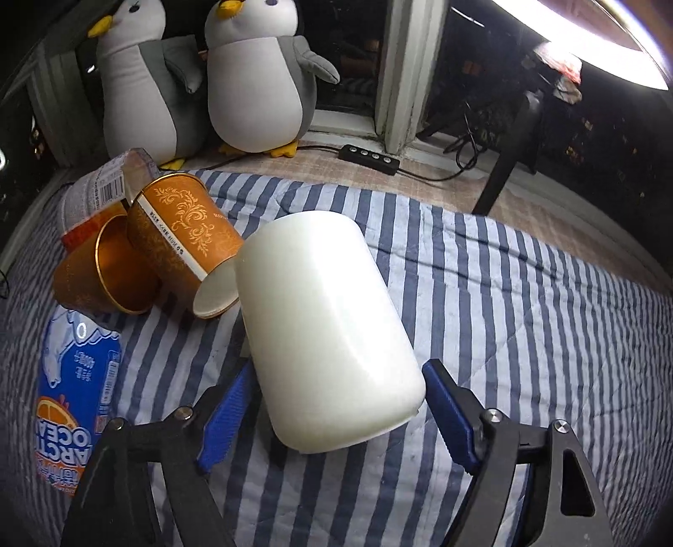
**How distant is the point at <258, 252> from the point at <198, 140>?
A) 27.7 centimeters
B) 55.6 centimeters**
A

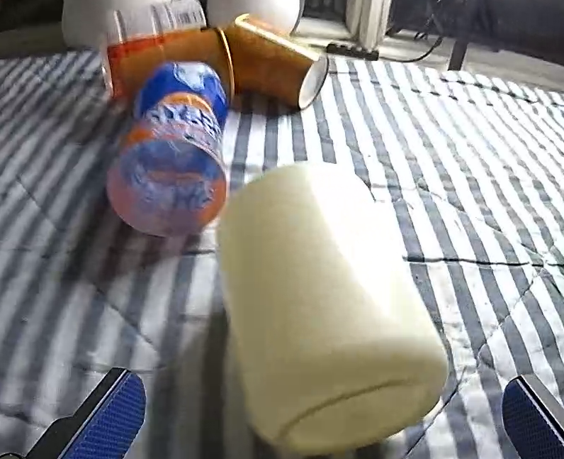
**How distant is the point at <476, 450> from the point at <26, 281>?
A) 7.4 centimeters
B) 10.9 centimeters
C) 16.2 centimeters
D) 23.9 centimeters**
D

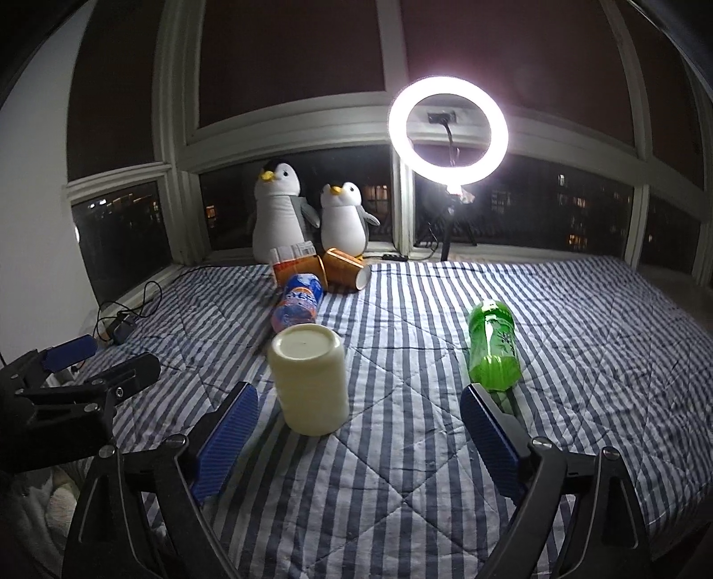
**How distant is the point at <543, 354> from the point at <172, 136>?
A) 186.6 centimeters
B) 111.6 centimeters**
B

